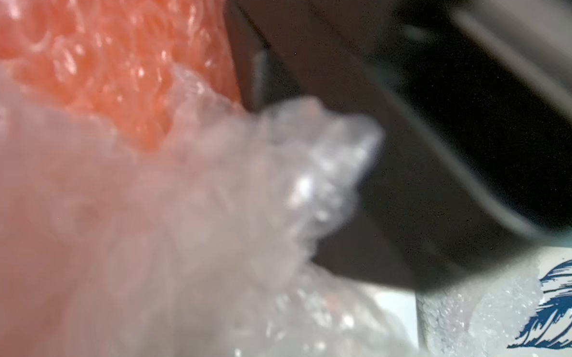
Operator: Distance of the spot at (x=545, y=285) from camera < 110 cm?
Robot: yes
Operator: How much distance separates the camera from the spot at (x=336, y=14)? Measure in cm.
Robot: 6.2 cm
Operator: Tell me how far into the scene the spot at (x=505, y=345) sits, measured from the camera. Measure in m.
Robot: 0.509 m
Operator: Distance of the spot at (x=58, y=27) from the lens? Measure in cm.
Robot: 5.5 cm
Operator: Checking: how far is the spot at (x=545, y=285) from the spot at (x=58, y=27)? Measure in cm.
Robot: 61.5 cm
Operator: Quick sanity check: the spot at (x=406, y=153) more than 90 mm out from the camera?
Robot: no
